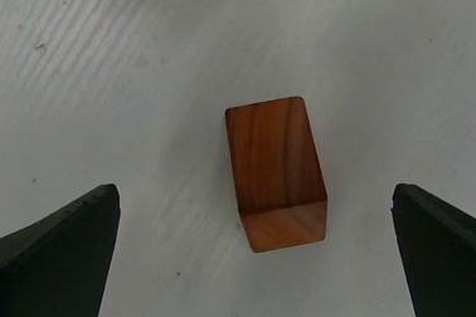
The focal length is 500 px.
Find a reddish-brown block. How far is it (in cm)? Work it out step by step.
Pixel: (276, 171)
Edges: (264, 102), (290, 246)
Size in pixels = √((290 - 264)² + (246 - 102)²) = 146 px
Real size ≈ 5.3 cm
Distance from the camera = focal length × real size / size in pixels = 500 × 5.3 / 146 = 18.2 cm
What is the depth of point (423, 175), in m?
0.190
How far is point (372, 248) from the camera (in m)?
0.196
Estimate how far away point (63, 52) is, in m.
0.173
